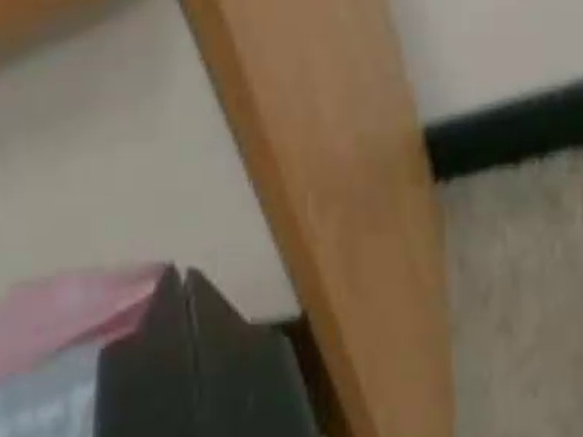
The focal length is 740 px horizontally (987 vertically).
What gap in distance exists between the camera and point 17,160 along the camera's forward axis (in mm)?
311

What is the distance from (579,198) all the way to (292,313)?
17.12 inches

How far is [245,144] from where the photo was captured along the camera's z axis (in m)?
0.294

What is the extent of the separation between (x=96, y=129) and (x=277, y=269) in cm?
9.7

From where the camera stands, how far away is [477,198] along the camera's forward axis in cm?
75.4

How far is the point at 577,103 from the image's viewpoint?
74.3cm

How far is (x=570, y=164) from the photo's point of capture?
2.427 ft

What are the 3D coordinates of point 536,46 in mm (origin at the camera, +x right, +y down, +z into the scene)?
(209, -114, 715)

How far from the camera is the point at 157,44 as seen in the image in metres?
0.270

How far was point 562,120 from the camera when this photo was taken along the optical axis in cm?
75.1

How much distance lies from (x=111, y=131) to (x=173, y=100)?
0.103ft

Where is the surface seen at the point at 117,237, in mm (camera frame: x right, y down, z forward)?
(-81, 6, 339)

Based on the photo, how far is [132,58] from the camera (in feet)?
0.902

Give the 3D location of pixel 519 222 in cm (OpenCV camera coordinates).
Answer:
(19.7, 0.3, 72.0)

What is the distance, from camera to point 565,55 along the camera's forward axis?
2.364 ft
